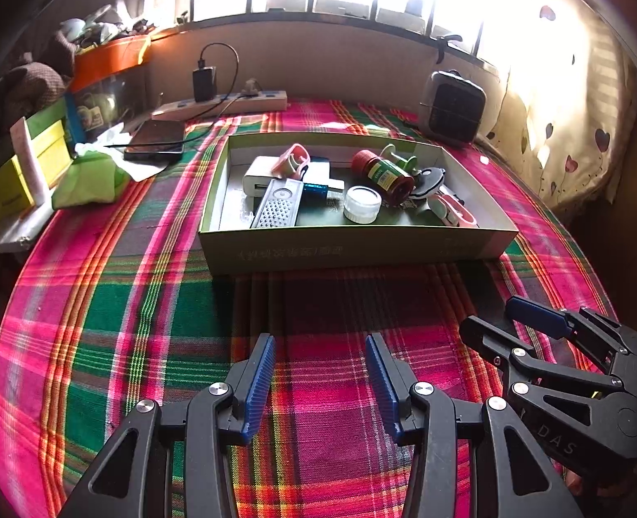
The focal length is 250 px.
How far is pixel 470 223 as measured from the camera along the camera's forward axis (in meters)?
0.188

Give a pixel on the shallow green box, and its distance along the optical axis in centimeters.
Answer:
(352, 250), 15.1 centimeters

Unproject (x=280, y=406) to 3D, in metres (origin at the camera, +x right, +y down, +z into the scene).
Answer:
(-0.018, 0.069, 0.105)

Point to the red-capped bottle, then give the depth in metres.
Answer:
(383,175), 0.203 metres

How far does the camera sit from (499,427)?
0.049 meters

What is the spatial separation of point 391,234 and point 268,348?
0.093m

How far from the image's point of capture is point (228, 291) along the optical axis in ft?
0.476

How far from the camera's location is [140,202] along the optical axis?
0.648 ft

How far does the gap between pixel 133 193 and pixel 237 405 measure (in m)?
0.246

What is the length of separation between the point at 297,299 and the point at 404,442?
0.330 ft

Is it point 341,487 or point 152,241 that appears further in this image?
point 152,241

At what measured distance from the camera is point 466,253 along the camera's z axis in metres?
0.175

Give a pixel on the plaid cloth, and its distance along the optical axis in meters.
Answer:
(113, 324), 0.118 meters

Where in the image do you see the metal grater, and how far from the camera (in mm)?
[278, 204], 162 mm

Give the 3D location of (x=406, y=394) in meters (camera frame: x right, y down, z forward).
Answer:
(0.029, 0.044, 0.072)

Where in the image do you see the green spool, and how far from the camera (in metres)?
[398, 157], 0.235 metres

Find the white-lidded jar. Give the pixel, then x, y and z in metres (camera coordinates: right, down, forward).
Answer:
(363, 204), at (0.033, -0.040, 0.183)

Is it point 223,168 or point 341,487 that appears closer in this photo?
point 341,487

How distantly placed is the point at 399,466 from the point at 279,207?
0.531ft

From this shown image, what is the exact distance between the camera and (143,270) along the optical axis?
0.485 ft

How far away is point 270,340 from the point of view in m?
0.108

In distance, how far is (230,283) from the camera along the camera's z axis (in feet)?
0.486

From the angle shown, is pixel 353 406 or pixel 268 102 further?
pixel 268 102
